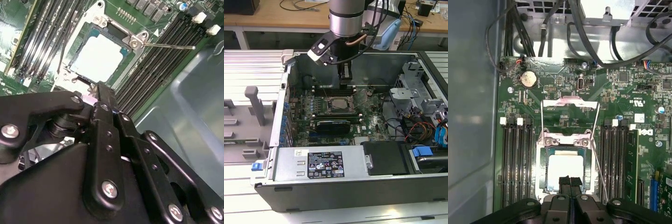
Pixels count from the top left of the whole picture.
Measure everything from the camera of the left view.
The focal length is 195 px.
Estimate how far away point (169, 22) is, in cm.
20.3
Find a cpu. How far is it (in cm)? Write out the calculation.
Location: (102, 57)
Edge pixels: (87, 77), (110, 40)
Size in the image = sqrt((110 - 87)^2 + (77 - 40)^2) = 44 px
Actual size: about 4.9 cm
Distance from the camera = focal length * actual size / size in the image = 195 * 4.9 / 44 = 21.7 cm
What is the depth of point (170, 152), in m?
0.11
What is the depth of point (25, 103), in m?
0.09
